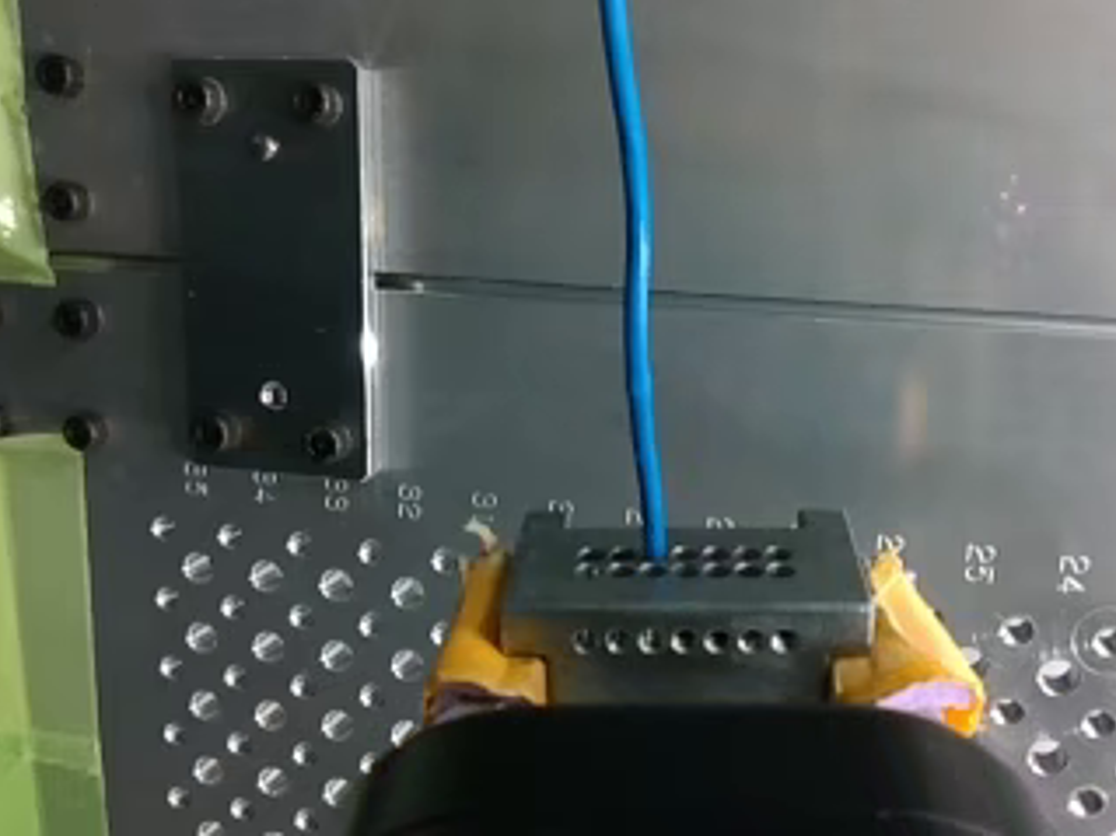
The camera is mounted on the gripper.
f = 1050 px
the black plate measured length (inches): 3.9
